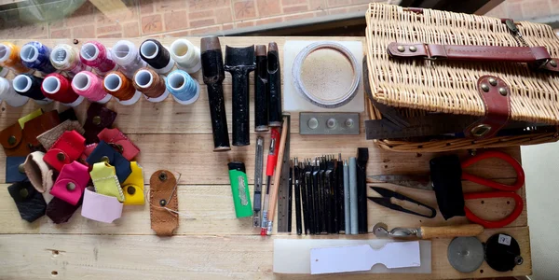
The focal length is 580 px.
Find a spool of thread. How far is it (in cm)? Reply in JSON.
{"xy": [61, 90], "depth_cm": 81.1}
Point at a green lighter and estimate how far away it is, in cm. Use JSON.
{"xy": [239, 189], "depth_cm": 83.5}
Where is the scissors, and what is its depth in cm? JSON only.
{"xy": [476, 179], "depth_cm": 83.4}
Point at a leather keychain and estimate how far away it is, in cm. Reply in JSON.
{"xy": [163, 203], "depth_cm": 84.1}
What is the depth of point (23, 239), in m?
0.853
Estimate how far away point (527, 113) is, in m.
0.710
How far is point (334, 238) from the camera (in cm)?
84.1
